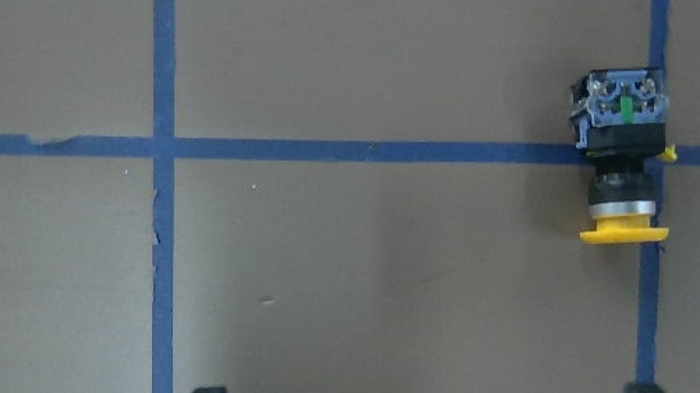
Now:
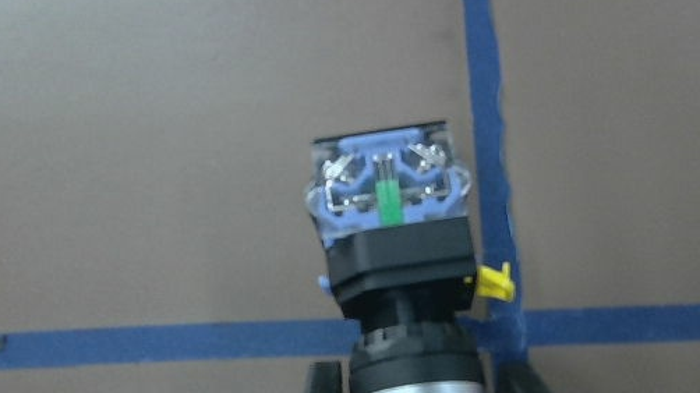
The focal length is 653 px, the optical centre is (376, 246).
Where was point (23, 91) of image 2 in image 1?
[389, 26]
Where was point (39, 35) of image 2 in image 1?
out of view
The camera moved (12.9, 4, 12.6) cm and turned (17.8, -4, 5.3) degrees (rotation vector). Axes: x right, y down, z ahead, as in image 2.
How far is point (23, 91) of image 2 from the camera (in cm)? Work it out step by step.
Match in image 1: (389, 26)
Lens distortion: small
With the camera's turn undone = (389, 26) rotated by (-17.8, 4, -5.3) degrees = (423, 234)
Disparity in x = 423 - 23 = 400 px
Pixels from centre = 423 - 376 = 47 px
Depth = (focal length * move right - pixels from centre * move ahead) / disparity = (653 * 12.9 - 47 * 12.6) / 400 = (8423.7 - 592.2) / 400 = 7831.5 / 400 = 19.6 cm
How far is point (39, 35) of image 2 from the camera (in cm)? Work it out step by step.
Match in image 1: out of view, so can't triangulate
Depth: about 20.0 cm
